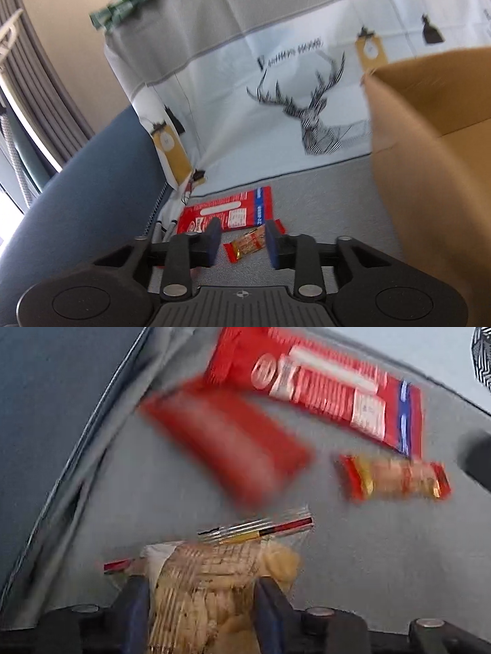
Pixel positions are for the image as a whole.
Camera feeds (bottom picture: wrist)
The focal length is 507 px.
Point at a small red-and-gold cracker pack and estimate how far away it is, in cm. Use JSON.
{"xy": [395, 478], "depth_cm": 26.9}
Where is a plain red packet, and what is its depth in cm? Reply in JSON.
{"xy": [228, 437], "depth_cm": 25.7}
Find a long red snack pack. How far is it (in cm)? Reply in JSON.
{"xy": [320, 382], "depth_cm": 29.1}
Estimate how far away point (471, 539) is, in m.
0.268
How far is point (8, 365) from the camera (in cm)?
11.9
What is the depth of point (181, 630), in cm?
13.8
